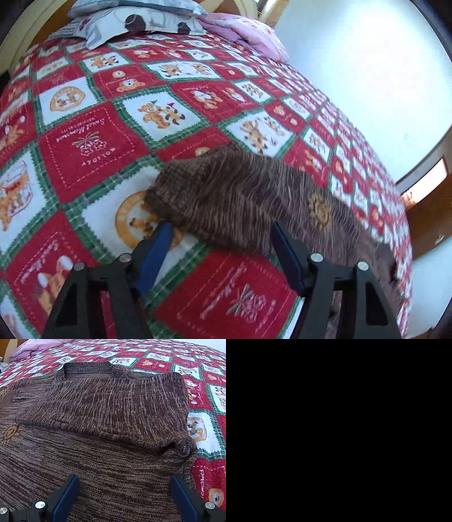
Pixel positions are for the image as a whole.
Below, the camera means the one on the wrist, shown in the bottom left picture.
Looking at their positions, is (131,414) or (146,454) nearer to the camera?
(146,454)

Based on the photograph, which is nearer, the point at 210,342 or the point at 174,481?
the point at 174,481

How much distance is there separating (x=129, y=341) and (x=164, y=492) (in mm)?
988

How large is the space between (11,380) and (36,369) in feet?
0.394

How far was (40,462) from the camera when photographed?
0.139 meters

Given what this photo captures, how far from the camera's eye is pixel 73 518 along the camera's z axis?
0.318ft

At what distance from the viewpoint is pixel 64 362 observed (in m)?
0.496

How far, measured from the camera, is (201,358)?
1.532ft

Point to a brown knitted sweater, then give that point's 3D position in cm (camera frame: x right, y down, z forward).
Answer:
(81,441), at (-3.6, 1.2, 15.7)

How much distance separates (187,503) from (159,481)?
0.135 ft

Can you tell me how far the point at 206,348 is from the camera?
730 mm

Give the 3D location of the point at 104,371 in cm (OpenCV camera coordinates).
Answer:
(-2.2, -14.0, 31.7)

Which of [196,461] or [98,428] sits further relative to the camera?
[98,428]

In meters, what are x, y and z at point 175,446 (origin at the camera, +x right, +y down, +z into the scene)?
(0.059, 0.015, 0.125)

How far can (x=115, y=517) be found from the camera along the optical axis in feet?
0.313

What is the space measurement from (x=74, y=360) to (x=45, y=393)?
1.019ft

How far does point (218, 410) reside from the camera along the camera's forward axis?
0.191m

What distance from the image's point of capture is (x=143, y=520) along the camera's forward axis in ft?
0.297
